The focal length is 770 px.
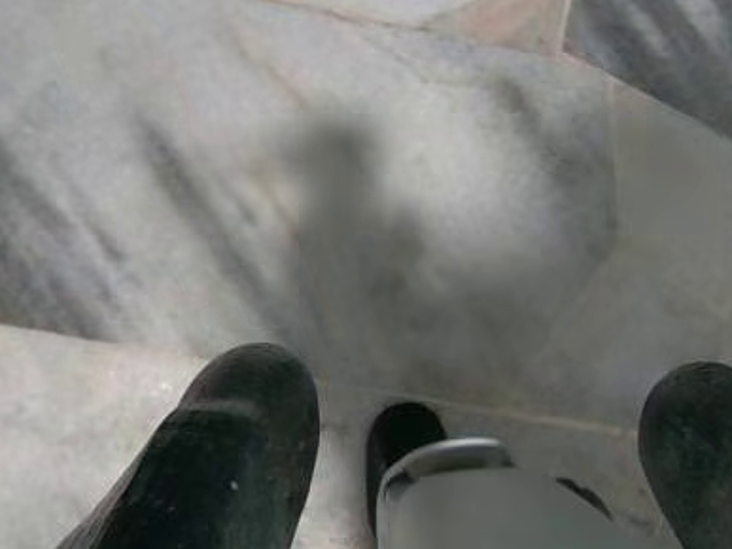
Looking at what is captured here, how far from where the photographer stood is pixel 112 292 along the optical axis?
64.8 cm

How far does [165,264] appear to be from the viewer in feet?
2.139

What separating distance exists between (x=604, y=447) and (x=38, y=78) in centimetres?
56.2

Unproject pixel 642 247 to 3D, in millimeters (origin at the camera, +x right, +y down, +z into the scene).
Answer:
(241, -24, 664)

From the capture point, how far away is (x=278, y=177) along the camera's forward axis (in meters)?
0.664

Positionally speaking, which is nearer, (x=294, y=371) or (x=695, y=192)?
(x=294, y=371)

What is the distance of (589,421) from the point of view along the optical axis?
25.12 inches

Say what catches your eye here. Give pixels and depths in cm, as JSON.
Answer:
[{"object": "floor", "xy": [439, 194], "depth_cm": 66.5}]

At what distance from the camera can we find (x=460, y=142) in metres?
0.672

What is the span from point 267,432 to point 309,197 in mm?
591

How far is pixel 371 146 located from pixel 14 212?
29.6cm

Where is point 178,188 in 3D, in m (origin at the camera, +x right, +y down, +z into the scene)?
(-0.154, -0.070, 0.662)

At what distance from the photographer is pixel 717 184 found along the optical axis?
676 mm

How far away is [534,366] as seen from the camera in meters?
0.644

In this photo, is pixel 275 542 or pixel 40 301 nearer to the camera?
pixel 275 542

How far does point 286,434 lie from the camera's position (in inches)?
3.32

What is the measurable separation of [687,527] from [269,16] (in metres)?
0.657

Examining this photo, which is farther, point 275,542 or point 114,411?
point 114,411
